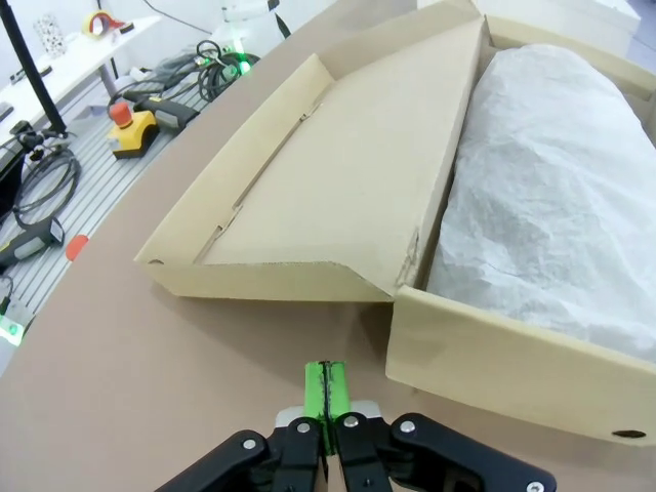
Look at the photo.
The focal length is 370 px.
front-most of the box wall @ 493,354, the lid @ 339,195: the box wall
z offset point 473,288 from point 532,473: 11.7 cm
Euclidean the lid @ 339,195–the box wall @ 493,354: 12.7 cm
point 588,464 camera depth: 17.9 cm
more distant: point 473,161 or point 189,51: point 189,51
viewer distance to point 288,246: 22.0 cm
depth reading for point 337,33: 55.3 cm
